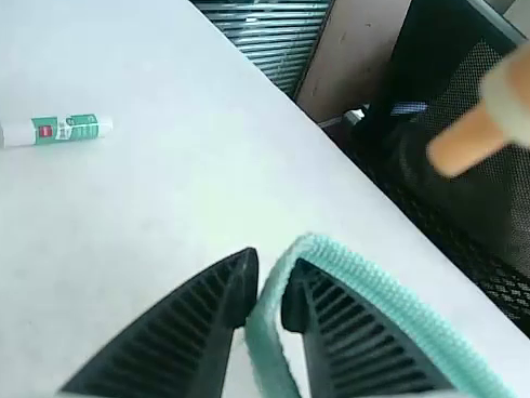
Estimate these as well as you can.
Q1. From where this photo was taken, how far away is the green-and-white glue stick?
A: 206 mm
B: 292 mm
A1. B

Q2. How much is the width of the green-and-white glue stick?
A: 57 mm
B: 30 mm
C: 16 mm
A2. C

